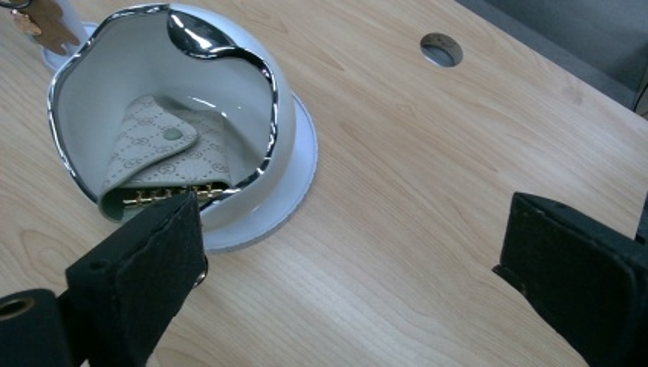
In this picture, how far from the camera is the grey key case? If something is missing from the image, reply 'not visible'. 17.8 cm
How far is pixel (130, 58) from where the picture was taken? 21.7 cm
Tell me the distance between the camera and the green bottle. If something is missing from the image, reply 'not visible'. not visible
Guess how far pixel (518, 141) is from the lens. 32.8 cm
